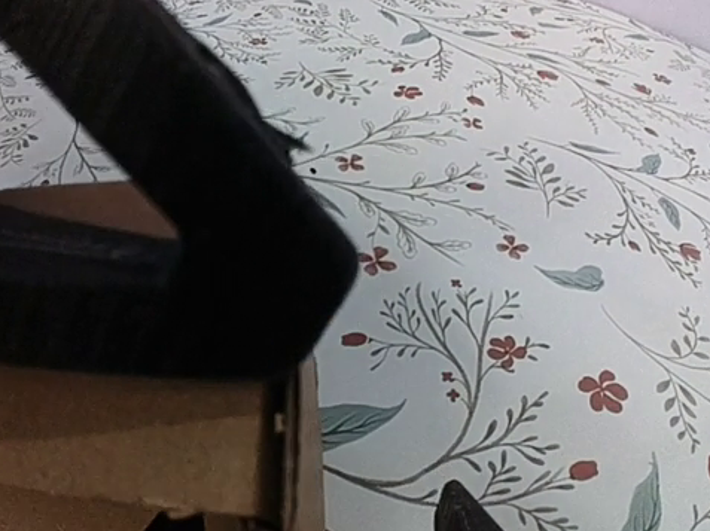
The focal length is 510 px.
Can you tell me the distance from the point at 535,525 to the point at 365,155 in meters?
0.173

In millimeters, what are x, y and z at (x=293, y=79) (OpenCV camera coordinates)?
(-36, -112, 291)

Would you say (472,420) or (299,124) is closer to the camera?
(472,420)

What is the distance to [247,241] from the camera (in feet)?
0.136

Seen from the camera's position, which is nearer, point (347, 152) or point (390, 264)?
point (390, 264)

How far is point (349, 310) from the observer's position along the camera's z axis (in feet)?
0.563

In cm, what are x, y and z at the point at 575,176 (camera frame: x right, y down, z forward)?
(10.7, -4.2, 22.8)

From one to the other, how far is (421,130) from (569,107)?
0.333ft

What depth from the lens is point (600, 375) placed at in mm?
153

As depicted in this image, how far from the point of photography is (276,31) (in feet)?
1.141

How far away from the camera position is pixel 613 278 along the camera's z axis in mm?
182

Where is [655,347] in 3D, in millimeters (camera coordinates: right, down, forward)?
(109, 30, 160)

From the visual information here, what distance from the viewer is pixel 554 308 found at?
17.3 cm

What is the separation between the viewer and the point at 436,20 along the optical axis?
1.216 ft

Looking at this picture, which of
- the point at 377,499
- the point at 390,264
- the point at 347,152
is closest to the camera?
the point at 377,499

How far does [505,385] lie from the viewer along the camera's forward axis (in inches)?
5.97

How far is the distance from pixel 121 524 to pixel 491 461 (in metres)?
0.103

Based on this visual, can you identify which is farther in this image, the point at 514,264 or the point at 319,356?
the point at 514,264

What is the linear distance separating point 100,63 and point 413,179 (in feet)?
0.641

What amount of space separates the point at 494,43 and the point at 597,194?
0.577 ft

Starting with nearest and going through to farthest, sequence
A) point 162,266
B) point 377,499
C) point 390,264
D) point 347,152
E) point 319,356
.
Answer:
point 162,266 < point 377,499 < point 319,356 < point 390,264 < point 347,152

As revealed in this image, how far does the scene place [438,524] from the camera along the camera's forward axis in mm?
98

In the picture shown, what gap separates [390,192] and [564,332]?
9.4cm
